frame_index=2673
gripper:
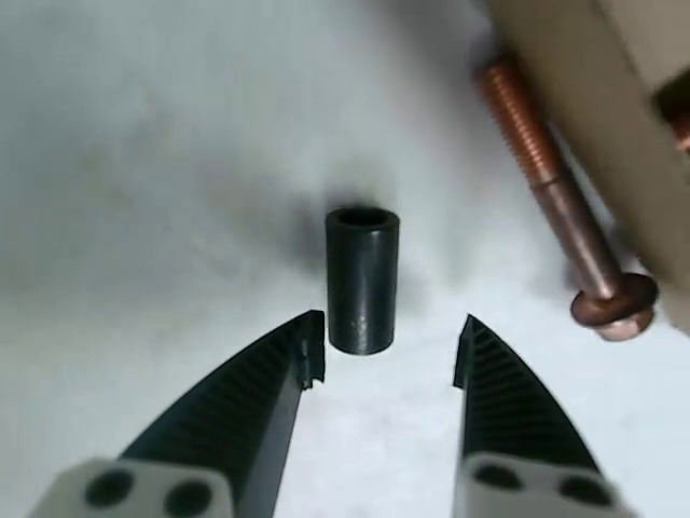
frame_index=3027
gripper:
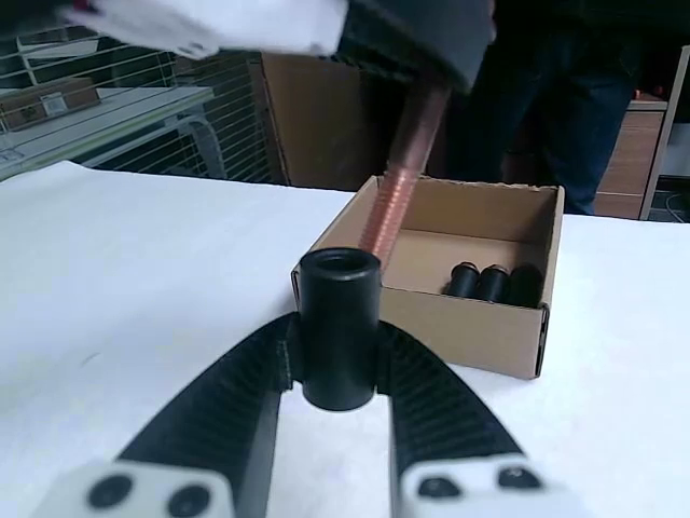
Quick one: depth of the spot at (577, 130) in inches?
35.8in.
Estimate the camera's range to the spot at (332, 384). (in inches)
5.0in.
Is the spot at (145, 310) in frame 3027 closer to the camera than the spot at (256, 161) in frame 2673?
No.
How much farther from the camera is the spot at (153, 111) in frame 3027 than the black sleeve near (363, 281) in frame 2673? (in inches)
33.4in.
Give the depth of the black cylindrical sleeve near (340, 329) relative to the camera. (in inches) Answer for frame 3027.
4.7in.
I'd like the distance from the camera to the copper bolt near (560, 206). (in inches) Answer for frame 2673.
4.5in.
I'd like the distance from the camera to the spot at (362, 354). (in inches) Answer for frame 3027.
4.9in.
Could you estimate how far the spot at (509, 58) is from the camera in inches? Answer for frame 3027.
33.4in.
